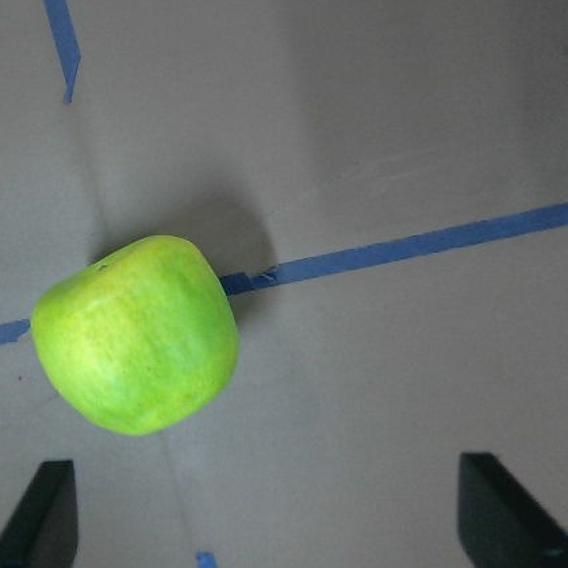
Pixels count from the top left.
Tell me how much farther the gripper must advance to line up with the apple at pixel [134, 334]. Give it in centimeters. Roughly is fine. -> 8 cm.
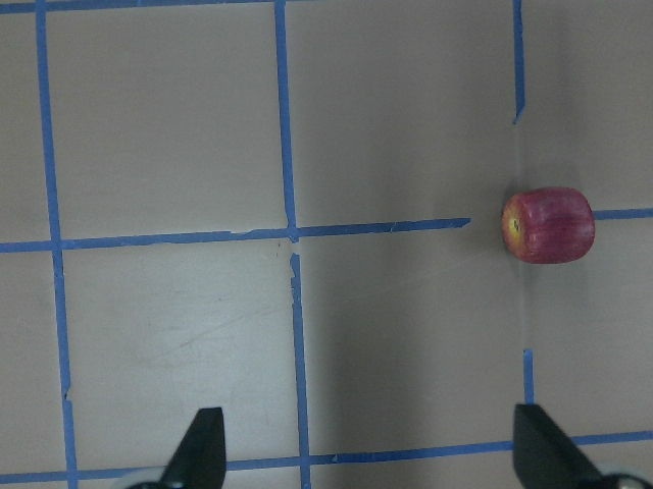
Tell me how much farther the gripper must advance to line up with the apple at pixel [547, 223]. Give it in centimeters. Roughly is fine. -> 27 cm.
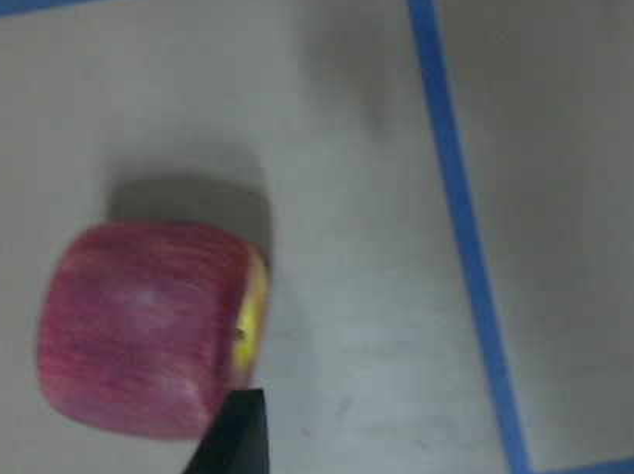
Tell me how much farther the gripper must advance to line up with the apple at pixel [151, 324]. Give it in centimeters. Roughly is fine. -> 8 cm.
